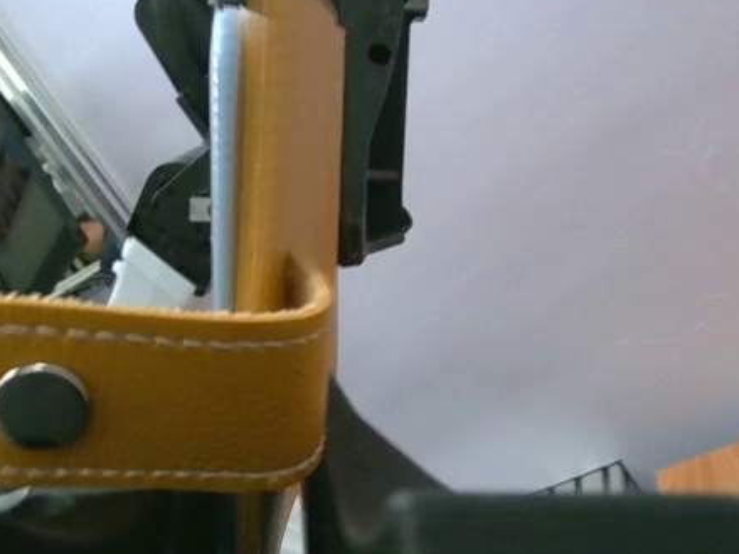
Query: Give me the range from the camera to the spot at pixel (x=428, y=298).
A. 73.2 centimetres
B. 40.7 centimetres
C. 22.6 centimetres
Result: A
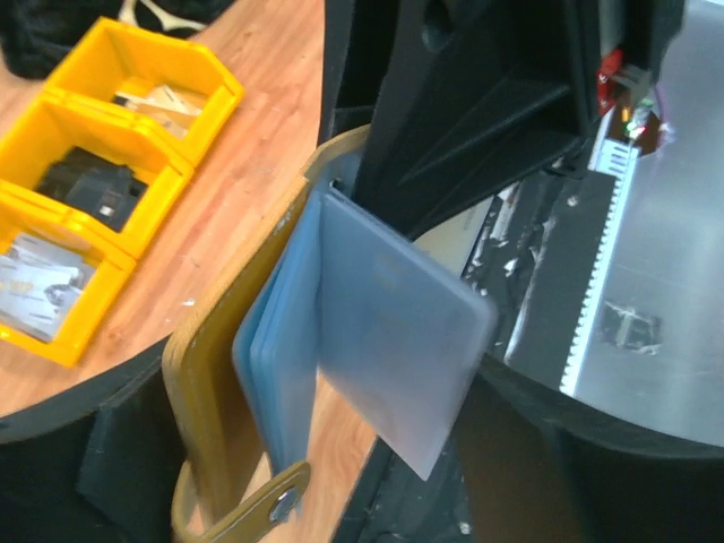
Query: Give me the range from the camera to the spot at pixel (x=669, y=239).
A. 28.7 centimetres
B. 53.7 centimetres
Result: B
